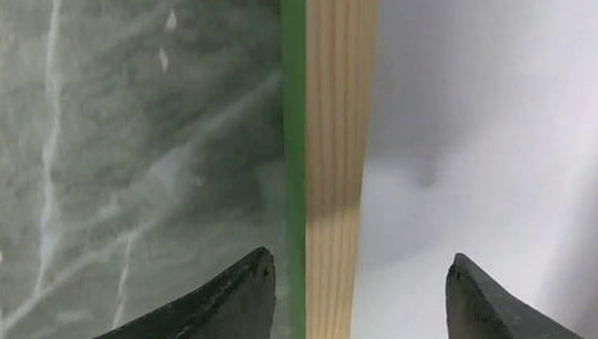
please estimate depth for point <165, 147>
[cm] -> ~14.0 centimeters
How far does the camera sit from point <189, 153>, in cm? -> ~14.2 centimeters
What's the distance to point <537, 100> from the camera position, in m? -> ~0.159 meters
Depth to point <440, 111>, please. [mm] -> ~151 millimeters
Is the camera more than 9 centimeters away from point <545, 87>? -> yes
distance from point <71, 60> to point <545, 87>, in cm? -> ~12.8 centimeters
